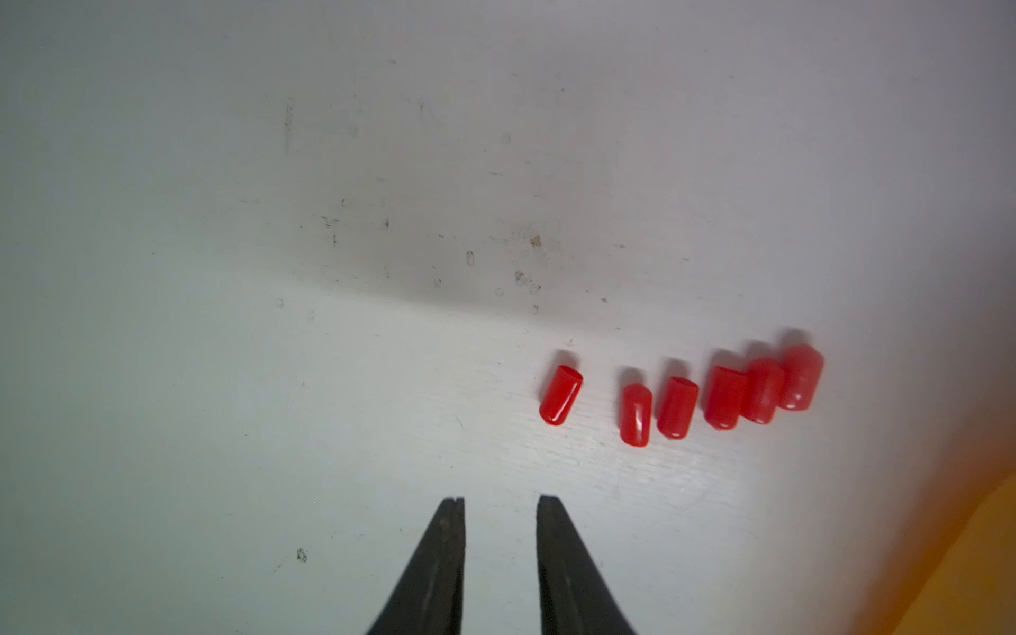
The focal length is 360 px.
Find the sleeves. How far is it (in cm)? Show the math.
Location: (678, 406)
Edge pixels: (669, 439), (685, 378)
Size in the image = √((685 - 669)² + (439 - 378)²) = 63 px
Real size ≈ 2.4 cm
Depth = focal length × real size / size in the image = 360 × 2.4 / 63 = 13.7 cm
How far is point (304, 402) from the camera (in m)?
0.169
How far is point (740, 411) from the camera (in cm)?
14.2
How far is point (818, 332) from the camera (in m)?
0.138
